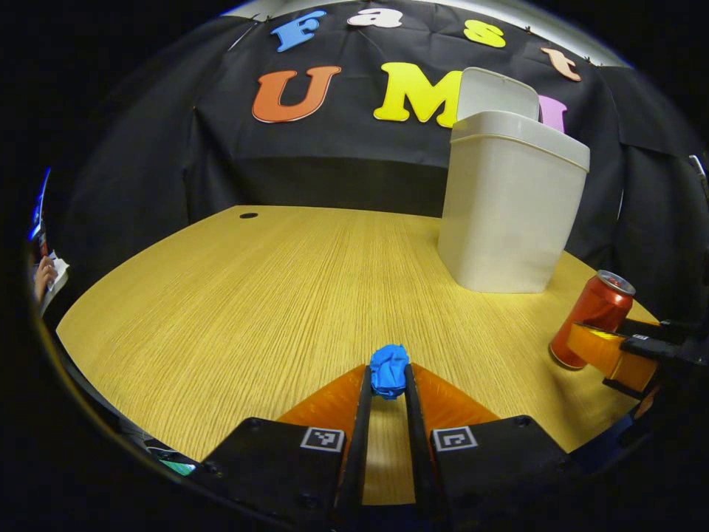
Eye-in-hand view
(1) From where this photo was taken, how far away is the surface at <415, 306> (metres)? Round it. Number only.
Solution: 0.26
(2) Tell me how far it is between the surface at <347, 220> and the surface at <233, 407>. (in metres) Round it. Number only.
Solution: 0.51
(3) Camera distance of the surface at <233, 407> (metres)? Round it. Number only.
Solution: 0.13
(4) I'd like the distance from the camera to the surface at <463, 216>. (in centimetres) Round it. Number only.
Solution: 28
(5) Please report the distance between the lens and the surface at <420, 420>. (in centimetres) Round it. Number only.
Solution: 8
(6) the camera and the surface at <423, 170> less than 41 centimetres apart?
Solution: No.
